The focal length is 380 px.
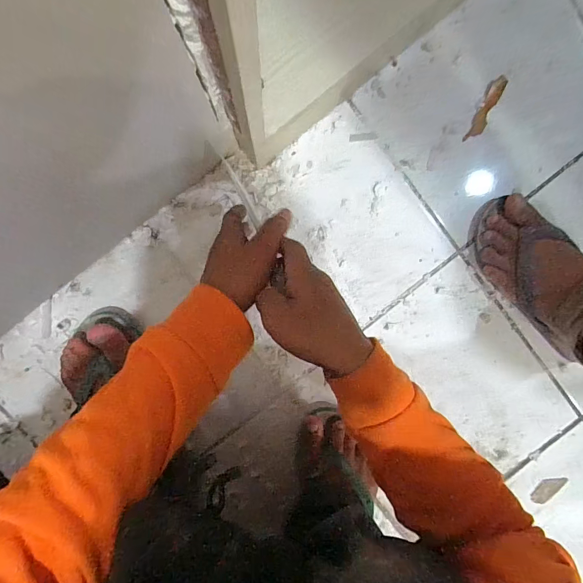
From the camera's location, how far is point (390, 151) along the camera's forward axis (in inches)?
19.08

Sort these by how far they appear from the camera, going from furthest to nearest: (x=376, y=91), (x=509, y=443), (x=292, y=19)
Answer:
1. (x=509, y=443)
2. (x=376, y=91)
3. (x=292, y=19)

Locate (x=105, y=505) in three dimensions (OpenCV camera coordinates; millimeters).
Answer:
(-112, 129, 226)

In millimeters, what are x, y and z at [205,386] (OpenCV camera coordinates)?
(-67, 74, 291)

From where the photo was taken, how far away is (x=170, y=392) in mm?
265

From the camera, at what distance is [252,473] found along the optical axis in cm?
49.5

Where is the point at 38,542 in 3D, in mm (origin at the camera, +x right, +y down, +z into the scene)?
(-135, 134, 200)

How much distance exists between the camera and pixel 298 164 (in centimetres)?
48.4

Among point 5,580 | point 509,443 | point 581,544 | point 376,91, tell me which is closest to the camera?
point 5,580

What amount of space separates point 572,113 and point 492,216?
168 millimetres

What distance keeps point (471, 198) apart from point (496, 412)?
0.984ft

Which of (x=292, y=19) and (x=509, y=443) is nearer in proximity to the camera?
(x=292, y=19)

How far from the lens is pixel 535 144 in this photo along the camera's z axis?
489 millimetres

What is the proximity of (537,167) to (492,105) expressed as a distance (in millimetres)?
101

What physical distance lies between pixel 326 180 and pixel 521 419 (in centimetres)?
43.0

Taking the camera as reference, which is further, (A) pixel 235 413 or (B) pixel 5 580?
(A) pixel 235 413

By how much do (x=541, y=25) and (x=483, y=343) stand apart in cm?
42.0

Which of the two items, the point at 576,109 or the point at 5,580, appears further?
the point at 576,109

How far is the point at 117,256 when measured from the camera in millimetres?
484

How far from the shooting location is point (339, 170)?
48.4 centimetres

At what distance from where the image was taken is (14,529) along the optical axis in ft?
0.652

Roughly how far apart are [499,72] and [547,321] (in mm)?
328

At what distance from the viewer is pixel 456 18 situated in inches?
18.58
